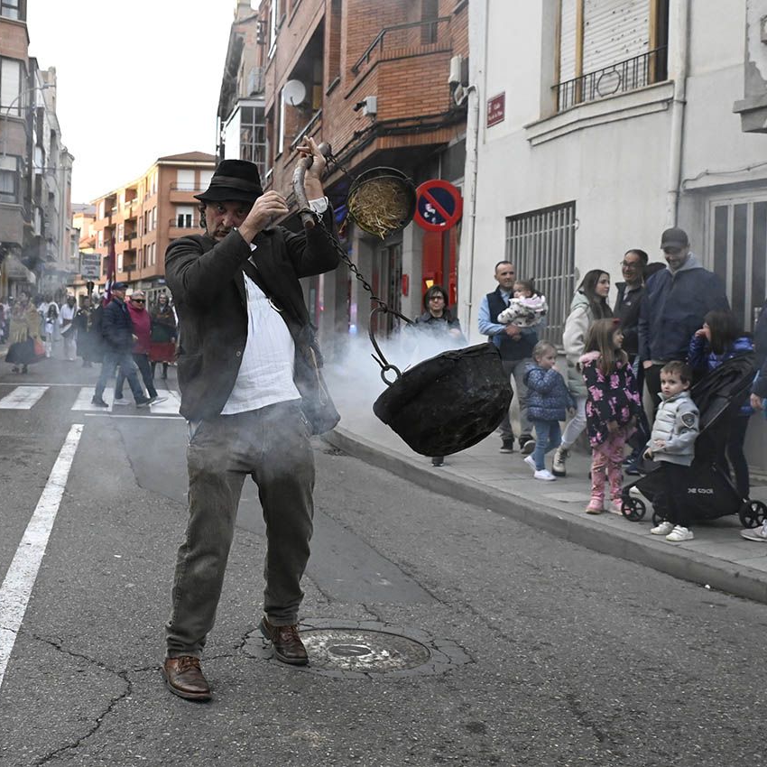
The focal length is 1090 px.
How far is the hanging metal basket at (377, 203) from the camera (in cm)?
425.8
